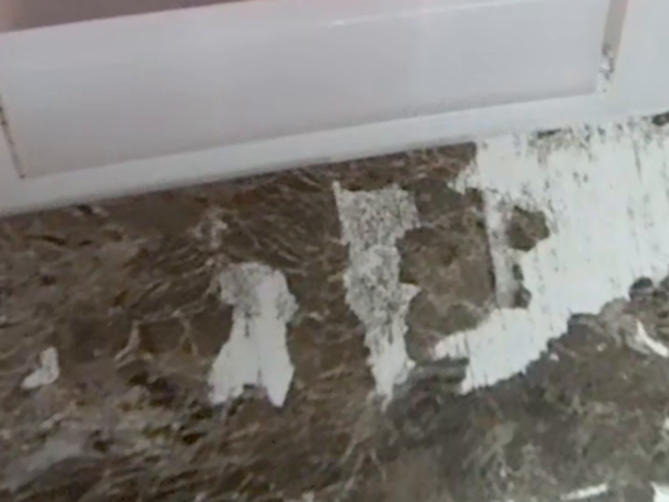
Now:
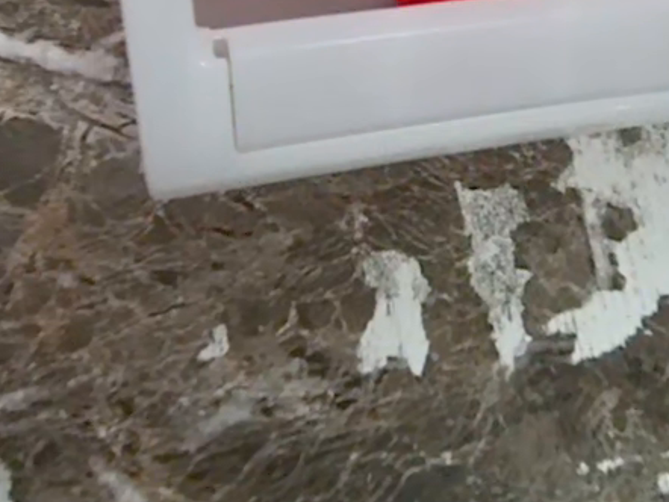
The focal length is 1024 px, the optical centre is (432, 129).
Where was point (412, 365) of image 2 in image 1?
[272, 394]
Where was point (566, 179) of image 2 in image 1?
[467, 178]
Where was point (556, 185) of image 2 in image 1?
[454, 185]
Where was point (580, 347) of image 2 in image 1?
[472, 373]
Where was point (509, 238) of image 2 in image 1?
[394, 247]
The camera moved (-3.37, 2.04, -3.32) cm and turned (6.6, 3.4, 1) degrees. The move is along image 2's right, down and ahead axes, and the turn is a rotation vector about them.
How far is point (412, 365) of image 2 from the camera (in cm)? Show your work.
In image 1: (272, 394)
Lens distortion: small, but non-square pixels can throw off triangulation
Depth by eye: about 20.6 cm
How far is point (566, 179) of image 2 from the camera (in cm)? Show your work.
In image 1: (467, 178)
Lens distortion: small
Corrected for the turn = (467, 178) rotated by (-6.6, -3.4, -1) degrees = (408, 297)
Parallax in x = 408 - 566 = -158 px
Pixels from centre = 408 - 432 = -24 px
Depth = (focal length * move right - pixels from centre * move ahead) / parallax = (1024 * (-3.37) - (-24) * (-3.32)) / (-158) = (-3450.88 - 79.68) / (-158) = -3530.56 / (-158) = 22.3 cm
